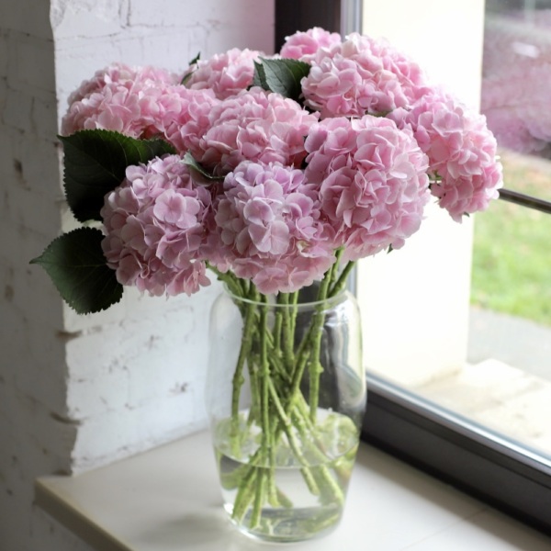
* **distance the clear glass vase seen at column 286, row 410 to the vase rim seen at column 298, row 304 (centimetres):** 13
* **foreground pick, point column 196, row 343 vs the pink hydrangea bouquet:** pink hydrangea bouquet
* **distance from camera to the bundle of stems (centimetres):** 187
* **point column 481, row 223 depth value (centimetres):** 204
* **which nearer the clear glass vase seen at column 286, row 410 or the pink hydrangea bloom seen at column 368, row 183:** pink hydrangea bloom
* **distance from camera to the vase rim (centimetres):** 185
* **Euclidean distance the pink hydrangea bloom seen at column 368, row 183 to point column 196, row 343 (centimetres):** 69
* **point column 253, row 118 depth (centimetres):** 165
